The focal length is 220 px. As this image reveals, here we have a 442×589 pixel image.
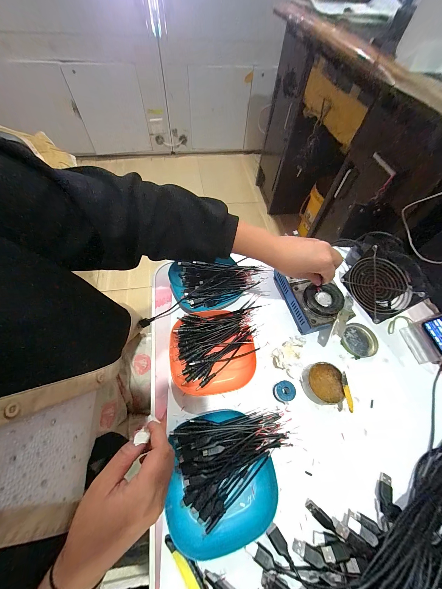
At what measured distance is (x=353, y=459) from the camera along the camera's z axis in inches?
12.59

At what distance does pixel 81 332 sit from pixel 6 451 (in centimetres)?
15.9

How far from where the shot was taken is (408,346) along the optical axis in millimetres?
418

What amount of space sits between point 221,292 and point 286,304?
0.138m

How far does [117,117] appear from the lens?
1293mm

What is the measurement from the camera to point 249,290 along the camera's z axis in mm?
453

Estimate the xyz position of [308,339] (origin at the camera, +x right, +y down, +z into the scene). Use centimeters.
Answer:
(16.6, 8.6, 41.0)

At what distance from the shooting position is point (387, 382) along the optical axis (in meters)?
0.378

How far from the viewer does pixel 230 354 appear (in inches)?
15.01

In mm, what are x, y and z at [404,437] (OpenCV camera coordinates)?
(286, 223, 337)

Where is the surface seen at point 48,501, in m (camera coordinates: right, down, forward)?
(-0.162, 0.193, 0.202)

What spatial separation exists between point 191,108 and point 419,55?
1477mm

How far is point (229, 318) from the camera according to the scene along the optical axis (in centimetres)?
38.5

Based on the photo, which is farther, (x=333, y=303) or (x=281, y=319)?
(x=281, y=319)

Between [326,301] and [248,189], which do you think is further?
[248,189]

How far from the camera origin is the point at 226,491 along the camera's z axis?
279 mm

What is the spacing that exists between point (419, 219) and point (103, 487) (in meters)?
0.700

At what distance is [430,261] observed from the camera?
44.8 centimetres

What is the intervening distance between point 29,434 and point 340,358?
0.442 metres

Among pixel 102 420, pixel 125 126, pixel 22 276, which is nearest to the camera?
pixel 22 276

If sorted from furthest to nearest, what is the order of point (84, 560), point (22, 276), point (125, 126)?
point (125, 126) → point (22, 276) → point (84, 560)

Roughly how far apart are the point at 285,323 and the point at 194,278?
20.3 centimetres

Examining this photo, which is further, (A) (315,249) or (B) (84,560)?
(A) (315,249)
